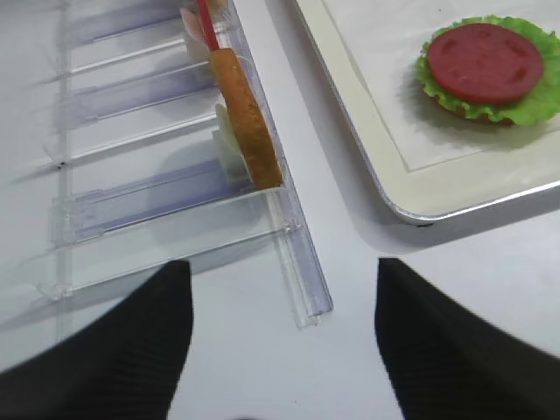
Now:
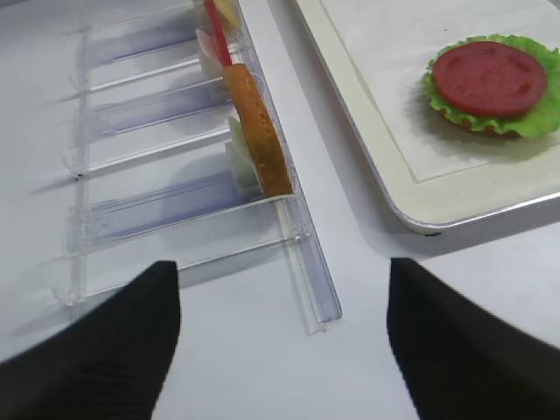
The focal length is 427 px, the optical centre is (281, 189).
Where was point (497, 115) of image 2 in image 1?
[492, 102]
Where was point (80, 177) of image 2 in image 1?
[62, 165]
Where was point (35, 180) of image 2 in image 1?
[15, 169]
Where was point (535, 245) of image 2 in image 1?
[527, 236]
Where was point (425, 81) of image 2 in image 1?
[419, 65]
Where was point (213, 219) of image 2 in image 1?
[201, 209]
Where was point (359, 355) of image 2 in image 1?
[350, 349]
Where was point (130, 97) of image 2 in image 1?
[113, 80]
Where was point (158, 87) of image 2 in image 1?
[142, 69]
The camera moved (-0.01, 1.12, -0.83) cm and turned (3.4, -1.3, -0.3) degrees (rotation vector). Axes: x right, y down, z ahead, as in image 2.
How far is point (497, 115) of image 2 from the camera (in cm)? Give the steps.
In image 1: (492, 102)
Lens distortion: small
Without the rotation = (492, 102) rotated by (-3.4, 1.3, 0.3) degrees = (502, 128)
Shift in y = 128 - 115 = 13 px
Pixels from centre = 128 - 189 = -61 px
Depth = (focal length × move down - pixels from centre × move ahead) / shift = (427 × 1.12 - (-61) × (-0.83)) / 13 = (478.24 - 50.63) / 13 = 427.61 / 13 = 32.9 cm
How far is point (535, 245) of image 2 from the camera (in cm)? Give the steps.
In image 1: (527, 236)
Lens distortion: small
Without the rotation = (527, 236) rotated by (-3.4, 1.3, 0.3) degrees = (542, 264)
Shift in y = 264 - 245 = 19 px
Pixels from centre = 264 - 189 = 75 px
Depth = (focal length × move down - pixels from centre × move ahead) / shift = (427 × 1.12 - 75 × (-0.83)) / 19 = (478.24 - (-62.25)) / 19 = 540.49 / 19 = 28.4 cm
